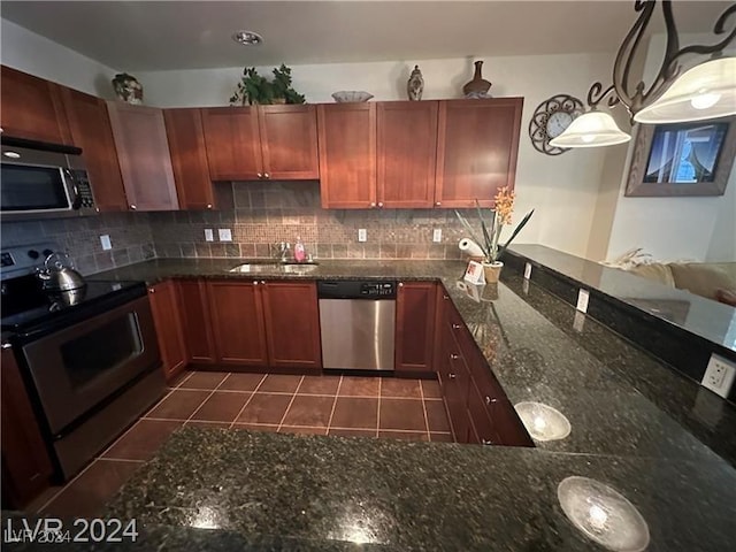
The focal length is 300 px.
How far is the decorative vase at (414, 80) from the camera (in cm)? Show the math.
Opposite edges: (415, 65), (415, 100)
Real size: about 28.8 cm
Size in the image = 100 - 65 = 35 px
Depth = focal length * real size / size in the image = 300 * 28.8 / 35 = 246.9 cm
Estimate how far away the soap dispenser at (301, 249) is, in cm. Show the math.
Opposite edges: (298, 236), (300, 262)
Real size: about 25.2 cm
Size in the image = sqrt((300 - 298)^2 + (262 - 236)^2) = 26 px
Depth = focal length * real size / size in the image = 300 * 25.2 / 26 = 290.8 cm
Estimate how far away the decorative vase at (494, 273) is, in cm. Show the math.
Opposite edges: (495, 261), (495, 283)
Real size: about 15.3 cm
Size in the image = 283 - 261 = 22 px
Depth = focal length * real size / size in the image = 300 * 15.3 / 22 = 208.6 cm
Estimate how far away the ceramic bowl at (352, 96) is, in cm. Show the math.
Opposite edges: (331, 96), (373, 96)
Real size: about 33.4 cm
Size in the image = 373 - 331 = 42 px
Depth = focal length * real size / size in the image = 300 * 33.4 / 42 = 238.6 cm
